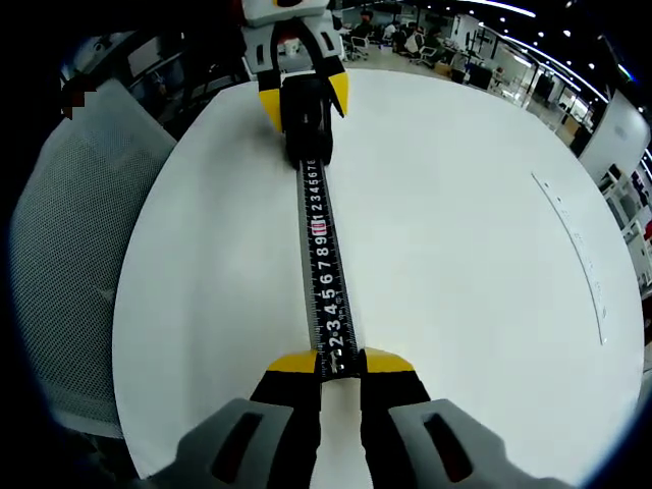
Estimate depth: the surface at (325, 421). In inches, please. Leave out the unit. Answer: 4.1
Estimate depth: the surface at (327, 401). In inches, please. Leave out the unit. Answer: 4.4
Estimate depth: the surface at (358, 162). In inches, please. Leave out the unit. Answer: 8.3
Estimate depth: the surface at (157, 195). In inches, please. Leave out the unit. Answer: 8.0
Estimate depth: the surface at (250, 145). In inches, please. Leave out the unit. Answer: 9.2
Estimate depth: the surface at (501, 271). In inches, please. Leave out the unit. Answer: 6.0
